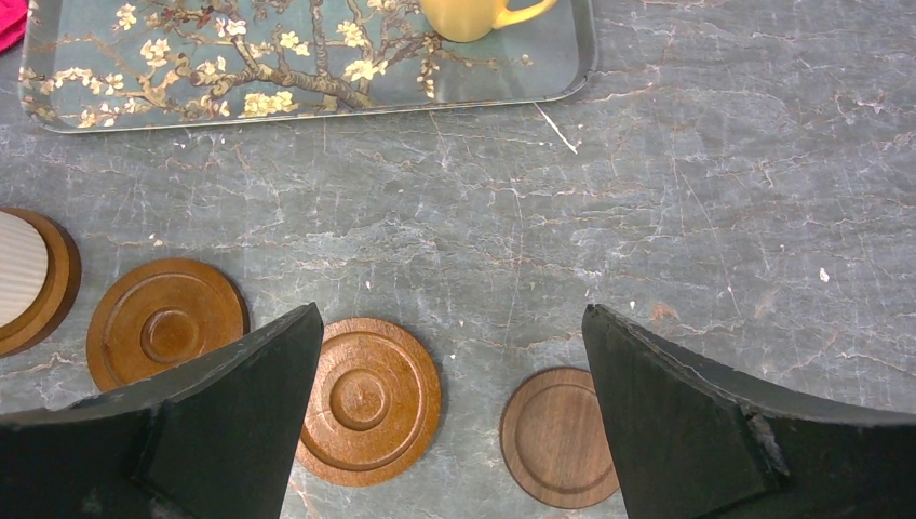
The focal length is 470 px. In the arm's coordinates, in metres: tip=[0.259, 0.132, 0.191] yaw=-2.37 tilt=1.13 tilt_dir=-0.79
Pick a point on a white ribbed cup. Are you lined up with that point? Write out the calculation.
White ribbed cup: pixel (24, 249)
Going straight down, the gripper lands at: (456, 347)
Error right in the picture: about -0.309 m
Error up in the picture: about 0.068 m
Picture right, in the arm's axes = (cos(yaw), sin(yaw)) = (cos(-2.37), sin(-2.37)) = (-0.717, -0.697)
Picture up, in the arm's axes = (-sin(yaw), cos(yaw)) = (0.697, -0.717)
Move = error right * picture right + error up * picture up = -0.309 * (-0.717, -0.697) + 0.068 * (0.697, -0.717) = (0.269, 0.167) m
Target = tip + move = (0.259, 0.132) + (0.269, 0.167) = (0.528, 0.299) m
Length of the move = sqrt(0.269^2 + 0.167^2) = 0.317 m
Lined up (within 0.02 m)? 0.317 >= 0.02, so no
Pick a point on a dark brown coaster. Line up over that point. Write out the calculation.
Dark brown coaster: pixel (376, 391)
Going straight down, the gripper lands at: (456, 347)
Error right in the picture: about -0.054 m
Error up in the picture: about -0.030 m
Picture right, in the arm's axes = (cos(yaw), sin(yaw)) = (cos(-2.37), sin(-2.37)) = (-0.717, -0.697)
Picture up, in the arm's axes = (-sin(yaw), cos(yaw)) = (0.697, -0.717)
Move = error right * picture right + error up * picture up = -0.054 * (-0.717, -0.697) + (-0.030) * (0.697, -0.717) = (0.018, 0.059) m
Target = tip + move = (0.259, 0.132) + (0.018, 0.059) = (0.277, 0.191) m
Length of the move = sqrt(0.018^2 + 0.059^2) = 0.062 m
Lined up before moving (within 0.02 m)? 0.062 >= 0.02, so no
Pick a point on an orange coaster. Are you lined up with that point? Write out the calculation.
Orange coaster: pixel (170, 314)
Going straight down, the gripper lands at: (456, 347)
Error right in the picture: about -0.203 m
Error up in the picture: about 0.023 m
Picture right, in the arm's axes = (cos(yaw), sin(yaw)) = (cos(-2.37), sin(-2.37)) = (-0.717, -0.697)
Picture up, in the arm's axes = (-sin(yaw), cos(yaw)) = (0.697, -0.717)
Move = error right * picture right + error up * picture up = -0.203 * (-0.717, -0.697) + 0.023 * (0.697, -0.717) = (0.162, 0.125) m
Target = tip + move = (0.259, 0.132) + (0.162, 0.125) = (0.421, 0.257) m
Length of the move = sqrt(0.162^2 + 0.125^2) = 0.205 m
Lined up (within 0.02 m)? 0.205 >= 0.02, so no
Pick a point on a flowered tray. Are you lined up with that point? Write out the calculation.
Flowered tray: pixel (147, 64)
Going straight down, the gripper lands at: (456, 347)
Error right in the picture: about -0.249 m
Error up in the picture: about 0.223 m
Picture right, in the arm's axes = (cos(yaw), sin(yaw)) = (cos(-2.37), sin(-2.37)) = (-0.717, -0.697)
Picture up, in the arm's axes = (-sin(yaw), cos(yaw)) = (0.697, -0.717)
Move = error right * picture right + error up * picture up = -0.249 * (-0.717, -0.697) + 0.223 * (0.697, -0.717) = (0.334, 0.014) m
Target = tip + move = (0.259, 0.132) + (0.334, 0.014) = (0.593, 0.146) m
Length of the move = sqrt(0.334^2 + 0.014^2) = 0.334 m
Lined up (within 0.02 m)? 0.334 >= 0.02, so no
